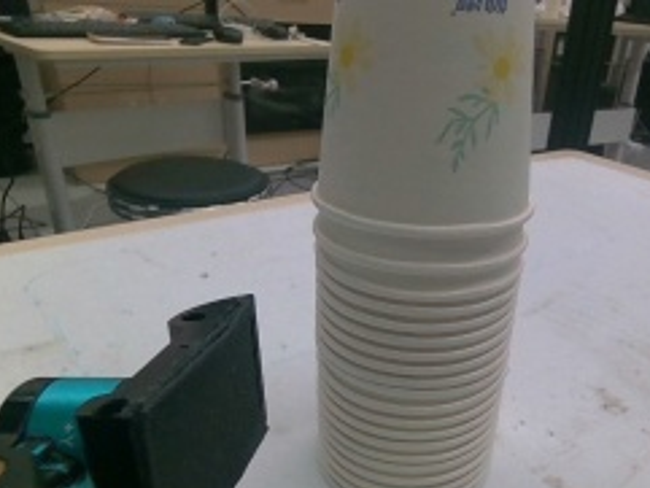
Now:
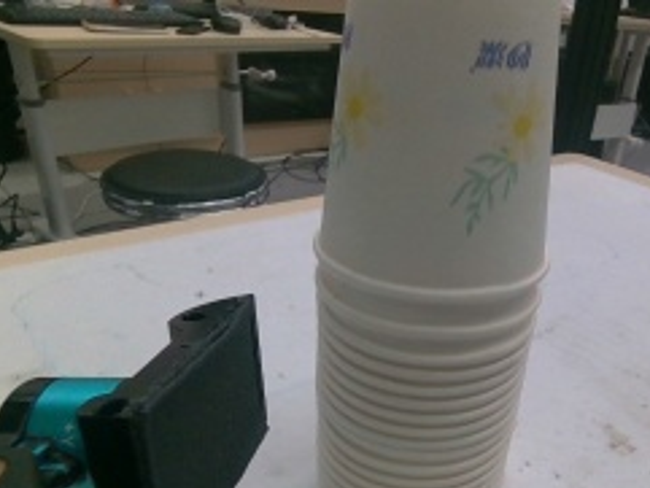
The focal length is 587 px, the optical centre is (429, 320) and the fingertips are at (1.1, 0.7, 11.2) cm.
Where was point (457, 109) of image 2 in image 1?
[440, 48]
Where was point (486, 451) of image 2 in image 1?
[481, 391]
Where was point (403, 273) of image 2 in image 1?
[394, 210]
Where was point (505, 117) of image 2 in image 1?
[485, 58]
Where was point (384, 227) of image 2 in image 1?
[376, 165]
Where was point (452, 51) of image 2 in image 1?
out of view
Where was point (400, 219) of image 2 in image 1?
[390, 157]
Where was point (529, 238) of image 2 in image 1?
[513, 179]
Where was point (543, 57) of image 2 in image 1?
[520, 6]
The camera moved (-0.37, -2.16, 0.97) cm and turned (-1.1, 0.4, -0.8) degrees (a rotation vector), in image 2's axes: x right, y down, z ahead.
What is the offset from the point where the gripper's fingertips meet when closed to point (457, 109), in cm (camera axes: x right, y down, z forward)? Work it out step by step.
In image 1: (440, 48)
Lens distortion: small
Without the rotation = (440, 48) rotated by (1.1, -0.4, 0.8) degrees = (440, 34)
Parallax in y = 34 - 109 = -75 px
Pixels from centre = 34 - 320 = -286 px
Depth = (focal length * move down - pixels from centre * move ahead) / parallax = (587 * (-2.16) - (-286) * 0.97) / (-75) = (-1267.92 - (-277.42)) / (-75) = -990.5 / (-75) = 13.2 cm
Right of the camera = (x - centre x) * depth / focal length = (457 - 429) * 13.2 / 587 = 0.6 cm
Down from the camera = (y - centre y) * depth / focal length = (109 - 320) * 13.2 / 587 = -4.7 cm
From the fingertips = (right, down, depth) - fingertips = (0.6, -4.7, 13.2) - (1.1, 0.7, 11.2) = (-0.5, -5.4, 2.0) cm
Would closing now pinch that exact spot? no
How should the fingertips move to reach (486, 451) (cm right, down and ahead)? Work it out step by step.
In image 1: (481, 391)
Lens distortion: small
Without the rotation = (481, 391) rotated by (1.1, -0.4, 0.8) degrees = (476, 380)
Parallax in y = 380 - 451 = -71 px
Pixels from centre = 380 - 320 = 60 px
Depth = (focal length * move down - pixels from centre * move ahead) / parallax = (587 * (-2.16) - 60 * 0.97) / (-71) = (-1267.92 - 58.2) / (-71) = -1326.12 / (-71) = 18.7 cm
Right of the camera = (x - centre x) * depth / focal length = (486 - 429) * 18.7 / 587 = 1.8 cm
Down from the camera = (y - centre y) * depth / focal length = (451 - 320) * 18.7 / 587 = 4.2 cm
From the fingertips = (right, down, depth) - fingertips = (1.8, 4.2, 18.7) - (1.1, 0.7, 11.2) = (0.7, 3.5, 7.5) cm
Would closing now pinch that exact spot? no
